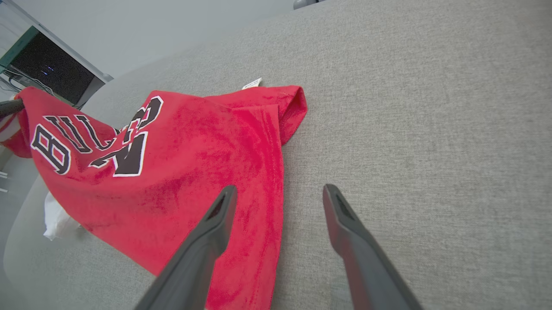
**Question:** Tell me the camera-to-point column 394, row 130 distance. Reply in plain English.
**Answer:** It's roughly 152 millimeters from the lens.

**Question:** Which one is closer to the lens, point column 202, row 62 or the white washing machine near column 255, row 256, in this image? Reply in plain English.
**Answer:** No white washing machine in view, so I can't say.

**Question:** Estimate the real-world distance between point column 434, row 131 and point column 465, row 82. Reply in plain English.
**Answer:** Around 48 millimeters.

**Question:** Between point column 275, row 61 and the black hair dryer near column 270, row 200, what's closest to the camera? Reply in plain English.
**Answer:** The camera can't see the black hair dryer from here.

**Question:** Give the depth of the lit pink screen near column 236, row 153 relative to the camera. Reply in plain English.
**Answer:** I don't see the lit pink screen anywhere in the frame.

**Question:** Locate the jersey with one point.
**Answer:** column 181, row 172

